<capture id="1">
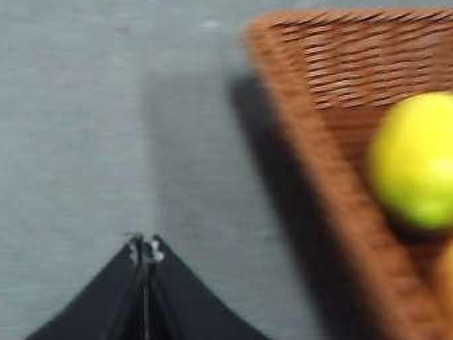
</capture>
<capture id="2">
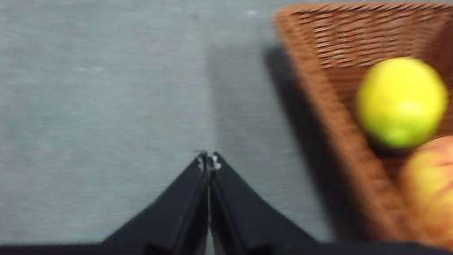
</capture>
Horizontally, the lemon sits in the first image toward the right.
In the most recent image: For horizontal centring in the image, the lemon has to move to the left.
